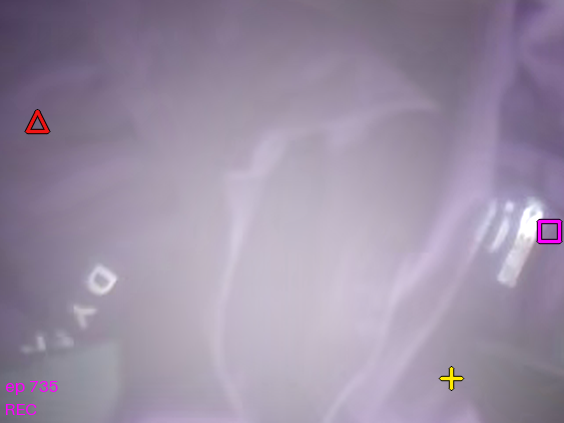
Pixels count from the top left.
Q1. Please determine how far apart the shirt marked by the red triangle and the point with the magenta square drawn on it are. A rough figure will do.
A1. Approximately 24 cm

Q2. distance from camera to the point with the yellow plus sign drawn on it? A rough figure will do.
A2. Approximately 21 cm

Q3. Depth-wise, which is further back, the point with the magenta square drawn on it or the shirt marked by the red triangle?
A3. The shirt marked by the red triangle

